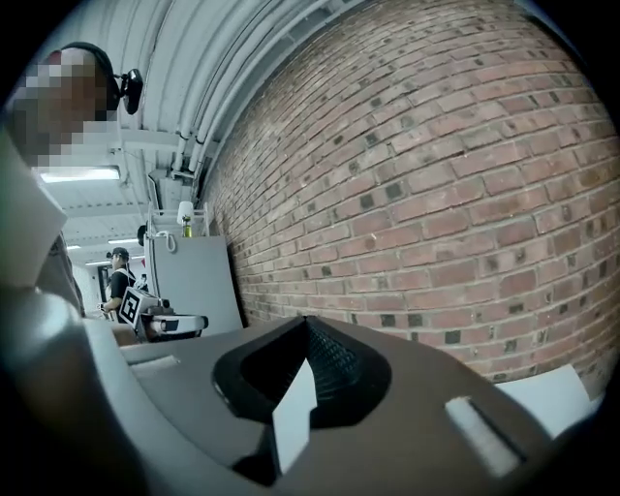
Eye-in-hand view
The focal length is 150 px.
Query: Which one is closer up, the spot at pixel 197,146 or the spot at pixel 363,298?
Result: the spot at pixel 363,298
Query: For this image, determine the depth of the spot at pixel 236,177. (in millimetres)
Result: 962 millimeters
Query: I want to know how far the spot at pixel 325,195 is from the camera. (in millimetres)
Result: 482 millimeters
